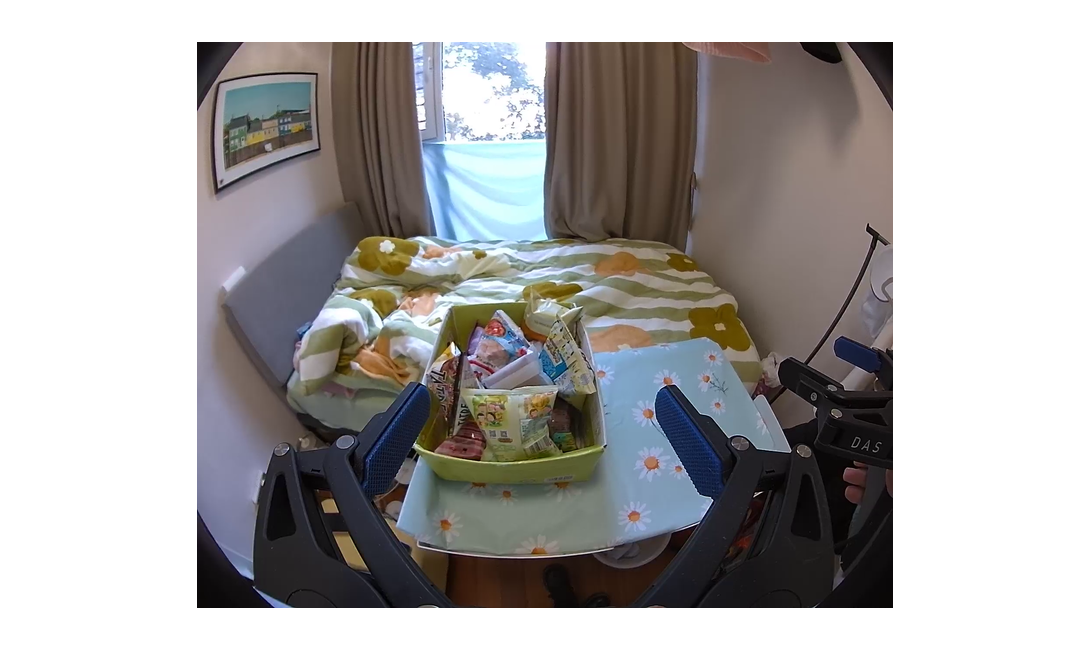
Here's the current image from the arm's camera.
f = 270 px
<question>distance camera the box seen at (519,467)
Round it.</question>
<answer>About 28 centimeters</answer>
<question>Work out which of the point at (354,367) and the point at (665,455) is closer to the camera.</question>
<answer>The point at (665,455)</answer>
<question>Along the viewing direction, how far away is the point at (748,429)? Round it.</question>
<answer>About 38 centimeters</answer>
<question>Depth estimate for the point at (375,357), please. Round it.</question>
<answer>About 70 centimeters</answer>
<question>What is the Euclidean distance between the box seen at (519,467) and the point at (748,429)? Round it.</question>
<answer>About 45 centimeters</answer>
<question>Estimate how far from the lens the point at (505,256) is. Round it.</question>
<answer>About 121 centimeters</answer>
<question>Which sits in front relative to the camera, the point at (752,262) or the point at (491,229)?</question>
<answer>The point at (752,262)</answer>
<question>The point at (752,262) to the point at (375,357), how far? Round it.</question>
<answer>About 157 centimeters</answer>
